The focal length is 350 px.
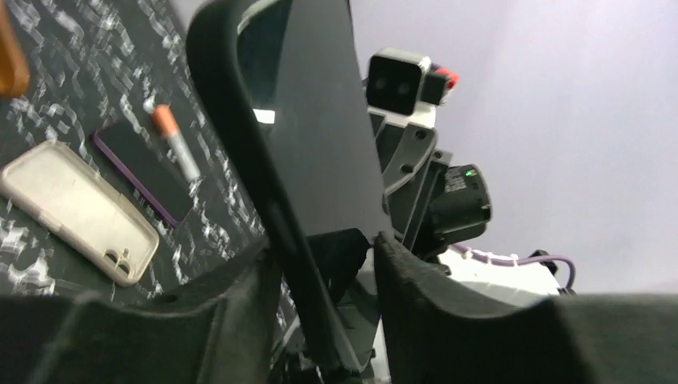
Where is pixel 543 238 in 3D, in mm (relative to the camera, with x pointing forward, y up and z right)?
(694, -88, 426)

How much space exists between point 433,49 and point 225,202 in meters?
0.498

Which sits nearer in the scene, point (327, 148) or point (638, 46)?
point (327, 148)

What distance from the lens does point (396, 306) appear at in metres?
0.097

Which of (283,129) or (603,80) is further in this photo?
(603,80)

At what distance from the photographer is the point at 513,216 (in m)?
0.700

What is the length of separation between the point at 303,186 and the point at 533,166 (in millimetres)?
710

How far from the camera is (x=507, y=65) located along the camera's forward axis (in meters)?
0.657

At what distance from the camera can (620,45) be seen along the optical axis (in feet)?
1.998

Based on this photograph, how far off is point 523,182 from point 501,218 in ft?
0.267

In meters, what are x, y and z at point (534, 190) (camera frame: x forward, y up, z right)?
(0.683, 0.011, 0.401)

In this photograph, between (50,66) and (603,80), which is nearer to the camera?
(50,66)

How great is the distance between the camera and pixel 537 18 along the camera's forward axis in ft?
2.072

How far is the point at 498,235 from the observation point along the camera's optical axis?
71.0 cm

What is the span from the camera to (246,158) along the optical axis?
3.07 inches

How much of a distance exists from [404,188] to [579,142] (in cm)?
61.0

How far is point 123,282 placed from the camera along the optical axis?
0.346 m

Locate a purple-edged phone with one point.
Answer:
(144, 172)
